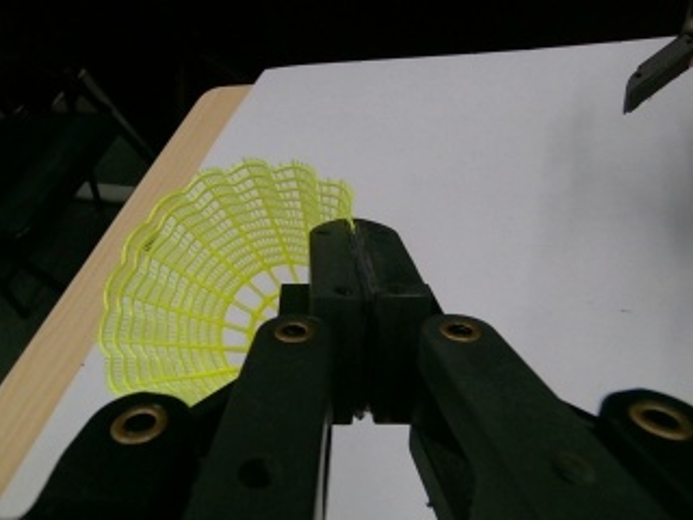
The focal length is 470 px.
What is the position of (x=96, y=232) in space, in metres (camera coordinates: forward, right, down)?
(1.471, -0.810, -0.088)

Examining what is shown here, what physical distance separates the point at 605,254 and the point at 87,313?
433 mm

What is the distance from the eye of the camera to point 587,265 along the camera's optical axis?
32.1 cm

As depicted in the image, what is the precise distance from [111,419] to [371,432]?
0.247 meters

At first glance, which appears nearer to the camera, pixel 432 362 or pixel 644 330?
pixel 432 362

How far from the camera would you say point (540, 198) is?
362mm

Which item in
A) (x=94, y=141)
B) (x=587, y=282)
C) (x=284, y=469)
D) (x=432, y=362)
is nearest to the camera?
(x=284, y=469)

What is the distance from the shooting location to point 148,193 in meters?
0.516

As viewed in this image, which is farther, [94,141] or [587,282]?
[94,141]

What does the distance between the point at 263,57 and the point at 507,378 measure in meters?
1.440

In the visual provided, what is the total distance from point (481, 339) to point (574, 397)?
236mm

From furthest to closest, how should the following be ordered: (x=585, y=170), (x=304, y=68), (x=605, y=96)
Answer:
1. (x=304, y=68)
2. (x=605, y=96)
3. (x=585, y=170)

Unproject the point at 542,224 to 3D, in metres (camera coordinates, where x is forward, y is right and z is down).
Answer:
(0.348, 0.141, -0.026)

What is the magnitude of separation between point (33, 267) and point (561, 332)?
1.078m

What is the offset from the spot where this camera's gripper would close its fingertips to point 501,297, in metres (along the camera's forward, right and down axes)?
(0.209, 0.100, 0.023)

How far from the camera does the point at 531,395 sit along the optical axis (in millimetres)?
62

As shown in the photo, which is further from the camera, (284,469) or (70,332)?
(70,332)

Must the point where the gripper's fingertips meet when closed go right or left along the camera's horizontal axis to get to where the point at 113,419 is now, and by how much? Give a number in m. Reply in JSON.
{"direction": "left", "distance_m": 0.033}

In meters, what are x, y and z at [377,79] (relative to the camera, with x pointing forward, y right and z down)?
(0.500, 0.032, -0.192)

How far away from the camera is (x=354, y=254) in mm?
110

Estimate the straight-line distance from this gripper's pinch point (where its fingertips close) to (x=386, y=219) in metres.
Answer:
0.275

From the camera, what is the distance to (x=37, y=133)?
108.7cm

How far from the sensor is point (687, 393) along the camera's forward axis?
10.37 inches

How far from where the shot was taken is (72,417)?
34.1 centimetres

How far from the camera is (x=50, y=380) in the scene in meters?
0.392

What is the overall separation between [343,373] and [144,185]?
0.510 m

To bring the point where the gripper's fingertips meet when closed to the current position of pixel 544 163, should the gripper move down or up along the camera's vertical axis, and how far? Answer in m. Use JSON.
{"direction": "up", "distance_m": 0.078}
